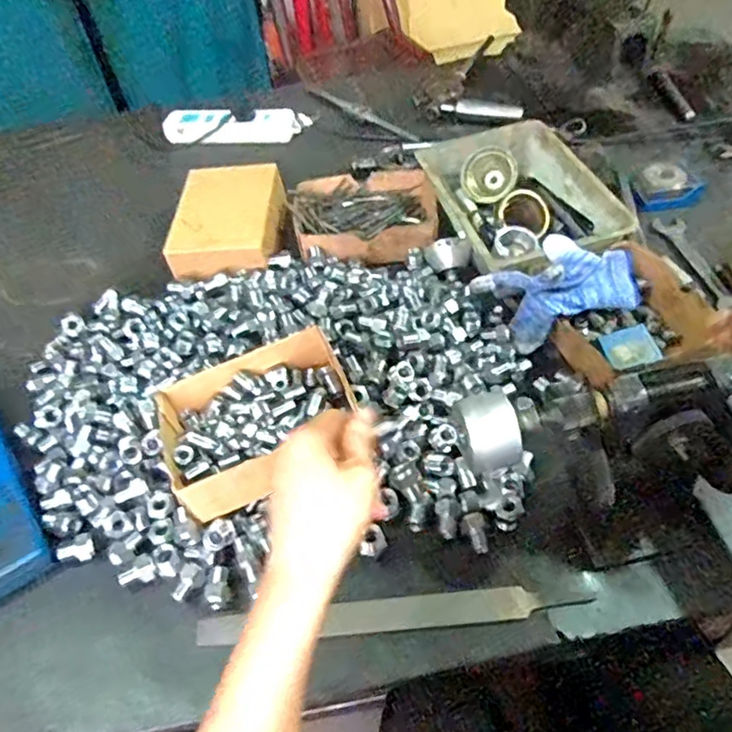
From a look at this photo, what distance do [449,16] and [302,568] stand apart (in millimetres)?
2095

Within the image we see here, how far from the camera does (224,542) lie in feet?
1.635

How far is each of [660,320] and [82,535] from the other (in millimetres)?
590

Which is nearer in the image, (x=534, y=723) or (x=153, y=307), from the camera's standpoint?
(x=534, y=723)

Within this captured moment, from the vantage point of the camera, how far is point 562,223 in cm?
71.7

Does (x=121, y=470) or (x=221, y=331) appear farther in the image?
(x=221, y=331)

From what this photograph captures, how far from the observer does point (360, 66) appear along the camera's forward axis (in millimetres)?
1734

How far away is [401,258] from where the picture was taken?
0.734 metres

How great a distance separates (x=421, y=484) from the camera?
52.6cm

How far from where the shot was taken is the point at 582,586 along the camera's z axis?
0.486 meters

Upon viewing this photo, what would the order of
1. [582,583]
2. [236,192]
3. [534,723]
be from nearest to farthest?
[582,583] < [534,723] < [236,192]

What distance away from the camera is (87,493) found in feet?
1.792

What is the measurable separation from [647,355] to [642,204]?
29.0 cm

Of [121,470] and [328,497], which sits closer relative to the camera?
[328,497]

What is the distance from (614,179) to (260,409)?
0.578 m

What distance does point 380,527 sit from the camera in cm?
49.5

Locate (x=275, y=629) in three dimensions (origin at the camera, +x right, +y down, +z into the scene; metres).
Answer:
(-0.047, 0.136, 0.318)

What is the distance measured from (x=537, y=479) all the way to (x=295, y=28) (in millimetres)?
1883

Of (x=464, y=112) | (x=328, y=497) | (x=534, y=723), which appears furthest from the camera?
(x=464, y=112)

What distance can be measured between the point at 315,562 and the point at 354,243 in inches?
18.30

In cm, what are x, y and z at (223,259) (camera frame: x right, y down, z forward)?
(-16.5, -12.4, 71.8)

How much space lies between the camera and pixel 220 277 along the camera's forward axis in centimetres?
70.7

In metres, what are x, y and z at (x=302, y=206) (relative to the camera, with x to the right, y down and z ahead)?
(-0.080, -0.202, 0.779)
